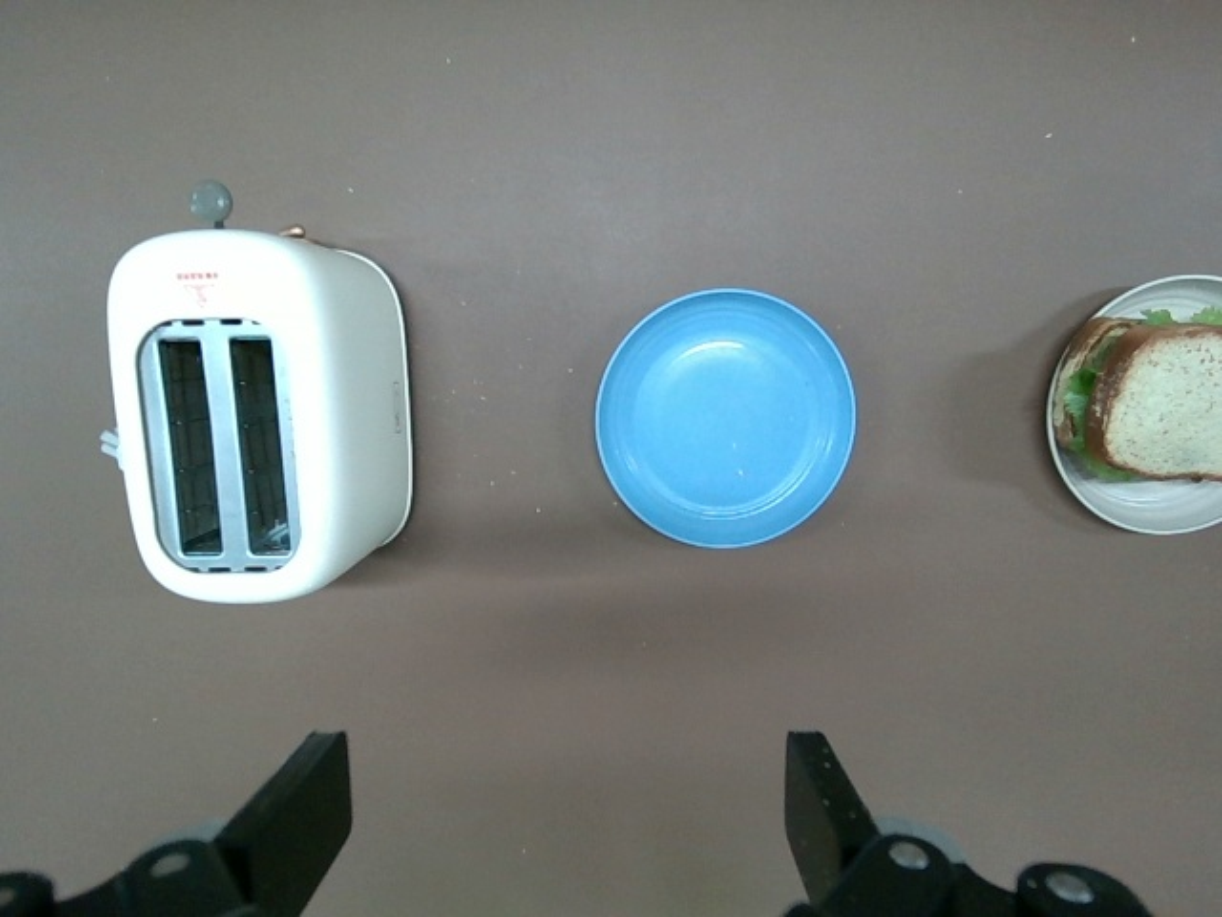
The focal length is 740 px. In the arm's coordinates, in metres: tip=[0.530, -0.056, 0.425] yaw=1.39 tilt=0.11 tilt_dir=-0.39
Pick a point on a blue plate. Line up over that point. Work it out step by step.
Blue plate: pixel (728, 409)
Where the gripper would land: (615, 443)
Error right in the picture ≈ 0.088 m
Error up in the picture ≈ 0.023 m
Picture right, in the arm's axes = (cos(yaw), sin(yaw)) = (cos(1.39), sin(1.39)) = (0.180, 0.984)
Picture up, in the arm's axes = (-sin(yaw), cos(yaw)) = (-0.984, 0.180)
Move = error right × picture right + error up × picture up = 0.088 × (0.180, 0.984) + 0.023 × (-0.984, 0.180) = (-0.007, 0.091) m
Target = tip + move = (0.530, -0.056) + (-0.007, 0.091) = (0.523, 0.035) m
Distance to move = √((-0.007)² + 0.091²) = 0.091 m
Lined up already (within 0.02 m)? 0.091 ≥ 0.02, so no
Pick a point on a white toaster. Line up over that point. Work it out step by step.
White toaster: pixel (260, 444)
Where the gripper would land: (615, 443)
Error right in the picture ≈ -0.216 m
Error up in the picture ≈ 0.021 m
Picture right, in the arm's axes = (cos(yaw), sin(yaw)) = (cos(1.39), sin(1.39)) = (0.180, 0.984)
Picture up, in the arm's axes = (-sin(yaw), cos(yaw)) = (-0.984, 0.180)
Move = error right × picture right + error up × picture up = -0.216 × (0.180, 0.984) + 0.021 × (-0.984, 0.180) = (-0.060, -0.209) m
Target = tip + move = (0.530, -0.056) + (-0.060, -0.209) = (0.470, -0.265) m
Distance to move = √((-0.060)² + (-0.209)²) = 0.217 m
Lined up already (within 0.02 m)? 0.217 ≥ 0.02, so no
